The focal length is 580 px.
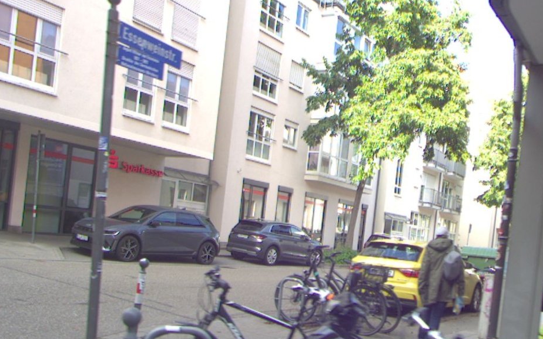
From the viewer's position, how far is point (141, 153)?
22.2 metres

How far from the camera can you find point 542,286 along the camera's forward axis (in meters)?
6.09

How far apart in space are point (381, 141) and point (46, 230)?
509 inches

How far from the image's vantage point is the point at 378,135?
24230 millimetres

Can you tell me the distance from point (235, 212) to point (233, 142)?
293 centimetres

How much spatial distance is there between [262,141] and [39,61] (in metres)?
10.9

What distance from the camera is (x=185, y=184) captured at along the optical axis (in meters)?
25.3

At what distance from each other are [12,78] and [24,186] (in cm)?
396

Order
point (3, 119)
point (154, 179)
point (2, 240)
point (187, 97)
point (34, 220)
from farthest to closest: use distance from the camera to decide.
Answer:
point (154, 179) > point (187, 97) > point (34, 220) > point (3, 119) > point (2, 240)

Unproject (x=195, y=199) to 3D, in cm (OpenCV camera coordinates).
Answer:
(-326, 132, 2614)

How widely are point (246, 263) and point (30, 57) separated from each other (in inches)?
359

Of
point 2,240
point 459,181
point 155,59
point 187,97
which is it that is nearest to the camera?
point 155,59

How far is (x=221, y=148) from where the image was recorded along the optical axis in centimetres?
2558

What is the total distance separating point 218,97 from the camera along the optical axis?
2178 cm

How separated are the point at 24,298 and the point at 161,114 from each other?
11.6 m

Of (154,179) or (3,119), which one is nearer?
(3,119)

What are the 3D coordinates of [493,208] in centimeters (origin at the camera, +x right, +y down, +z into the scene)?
(2123, 349, 5328)

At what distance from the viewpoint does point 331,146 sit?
30.3 m

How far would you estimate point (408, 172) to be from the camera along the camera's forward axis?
127 feet

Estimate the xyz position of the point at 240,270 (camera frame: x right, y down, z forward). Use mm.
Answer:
(-902, 2943, 17452)

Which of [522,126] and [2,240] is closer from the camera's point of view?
[522,126]

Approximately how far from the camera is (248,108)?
26079 millimetres
